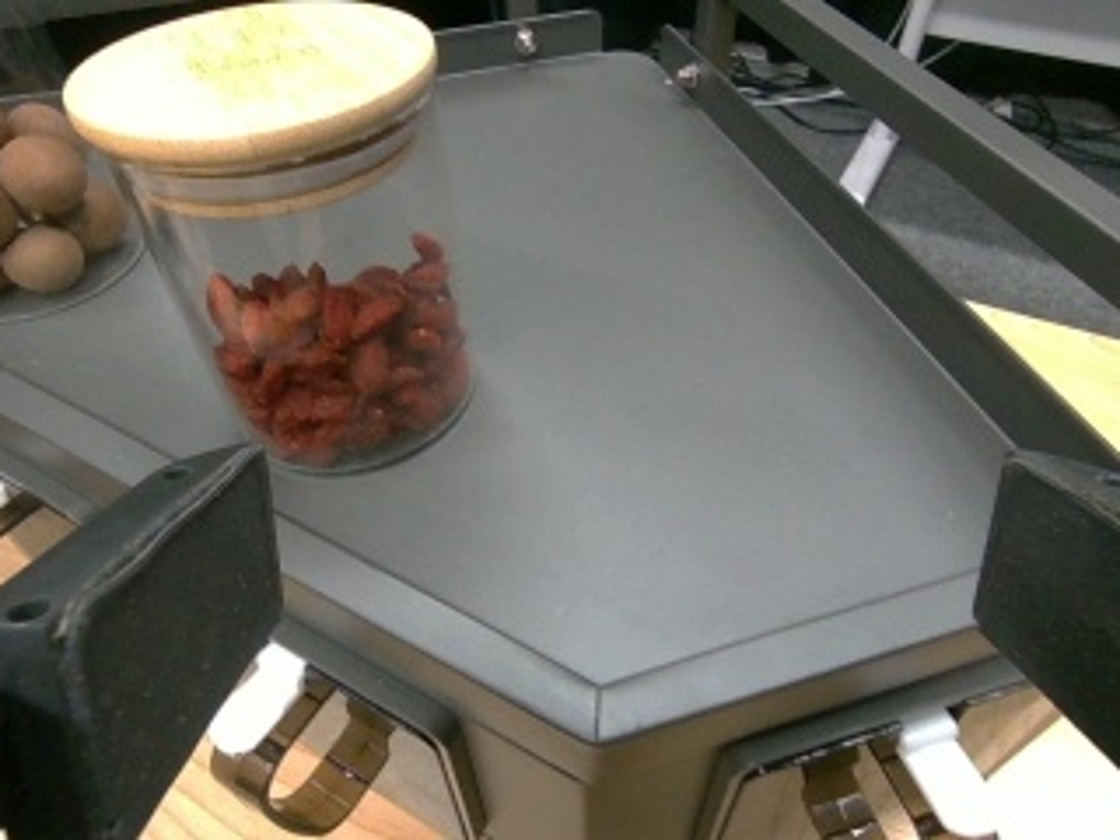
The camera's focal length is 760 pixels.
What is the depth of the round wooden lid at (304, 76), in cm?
12.9
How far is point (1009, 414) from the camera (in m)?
0.184
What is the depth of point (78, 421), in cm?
17.0
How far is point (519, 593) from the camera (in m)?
0.161
